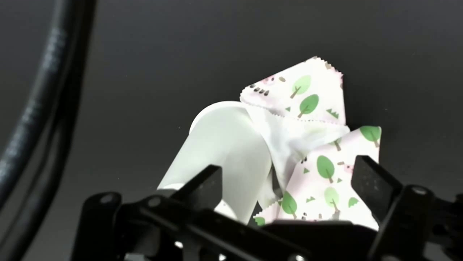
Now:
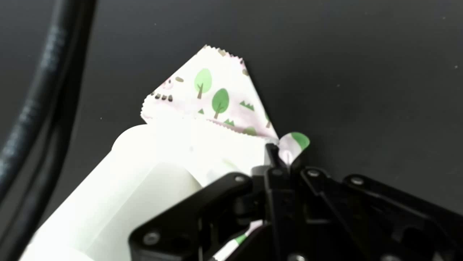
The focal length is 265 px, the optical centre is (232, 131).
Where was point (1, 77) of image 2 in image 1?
[99, 91]
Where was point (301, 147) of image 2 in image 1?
moved
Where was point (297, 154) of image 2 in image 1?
moved
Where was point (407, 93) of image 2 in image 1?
[447, 117]
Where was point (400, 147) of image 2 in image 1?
[438, 160]
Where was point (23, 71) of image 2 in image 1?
[119, 86]
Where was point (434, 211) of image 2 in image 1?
on the gripper
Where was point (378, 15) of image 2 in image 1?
[426, 55]
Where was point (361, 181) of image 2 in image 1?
on the gripper
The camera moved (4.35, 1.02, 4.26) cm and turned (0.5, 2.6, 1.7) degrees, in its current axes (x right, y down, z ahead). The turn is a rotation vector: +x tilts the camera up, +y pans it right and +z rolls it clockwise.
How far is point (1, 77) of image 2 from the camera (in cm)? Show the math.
Same point in image 1: (99, 91)
Lens distortion: small
Corrected for the turn = (99, 91) rotated by (-0.5, -2.6, -1.7) degrees = (83, 97)
Disparity in x = 83 − 1 = 82 px
Pixels from centre = 83 − 232 = -149 px
Depth = (focal length × move right − pixels from centre × move ahead) ÷ disparity = (265 × 4.35 − (-149) × 4.26) ÷ 82 = (1152.75 − (-634.74)) ÷ 82 = 1787.49 ÷ 82 = 21.8 cm
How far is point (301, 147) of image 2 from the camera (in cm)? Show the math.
Same point in image 1: it moved, so can't triangulate
Depth ≈ 16.3 cm
